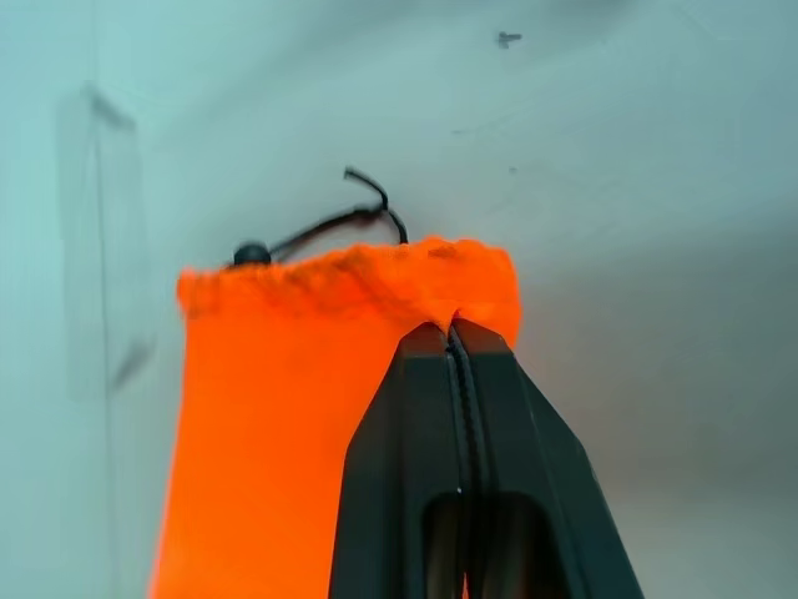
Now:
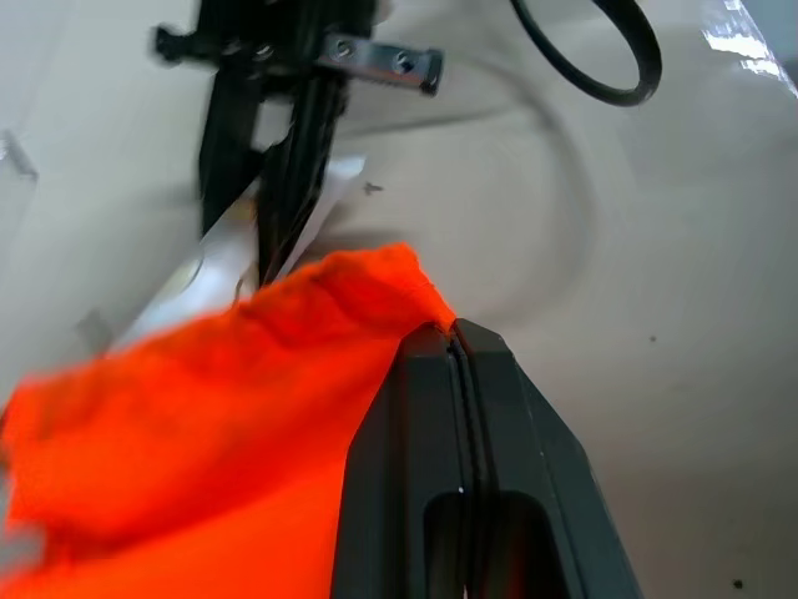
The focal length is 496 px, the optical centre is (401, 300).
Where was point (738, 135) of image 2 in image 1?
out of view
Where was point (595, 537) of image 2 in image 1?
on the gripper
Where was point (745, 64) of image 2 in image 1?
out of view
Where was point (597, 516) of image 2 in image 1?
on the gripper
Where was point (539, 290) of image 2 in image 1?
[759, 108]
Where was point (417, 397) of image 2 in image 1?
on the gripper
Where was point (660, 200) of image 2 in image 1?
out of view
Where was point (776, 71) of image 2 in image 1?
out of view
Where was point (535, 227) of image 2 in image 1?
[739, 31]
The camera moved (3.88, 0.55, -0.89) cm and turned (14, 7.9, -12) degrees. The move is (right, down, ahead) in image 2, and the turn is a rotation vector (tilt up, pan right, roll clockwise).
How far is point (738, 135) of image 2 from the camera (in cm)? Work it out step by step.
Match in image 1: out of view, so can't triangulate
Estimated depth ≈ 17.9 cm
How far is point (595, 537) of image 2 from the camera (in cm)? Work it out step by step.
Match in image 1: it moves with the camera, so can't triangulate
Estimated depth ≈ 5.5 cm
